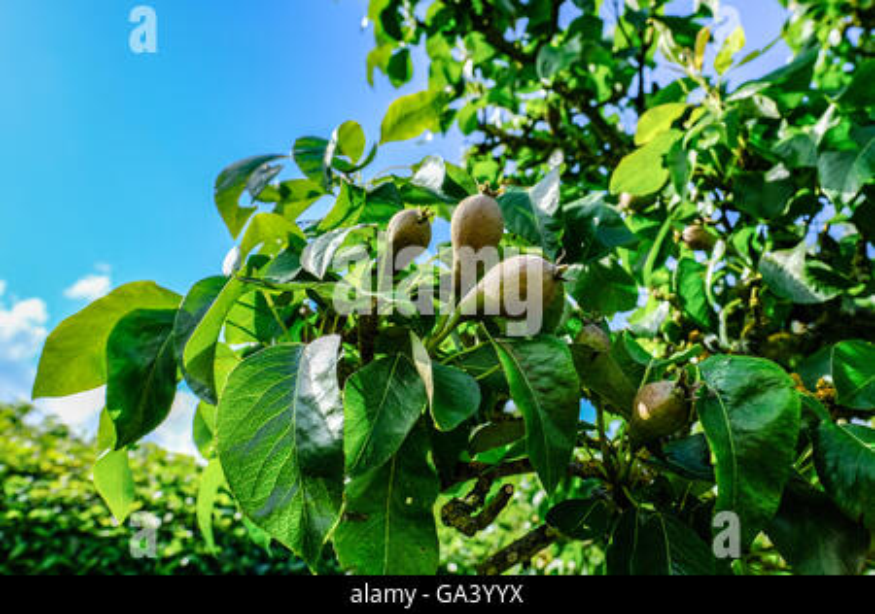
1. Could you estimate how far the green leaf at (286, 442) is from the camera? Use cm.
around 24.2 cm
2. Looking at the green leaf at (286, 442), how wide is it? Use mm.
around 38 mm
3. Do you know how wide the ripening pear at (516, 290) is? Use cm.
around 2.0 cm
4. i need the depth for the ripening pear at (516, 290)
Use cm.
around 26.3 cm
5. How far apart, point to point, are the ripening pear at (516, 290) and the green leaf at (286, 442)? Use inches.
around 3.5 in
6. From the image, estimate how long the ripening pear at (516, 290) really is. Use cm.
around 3.8 cm
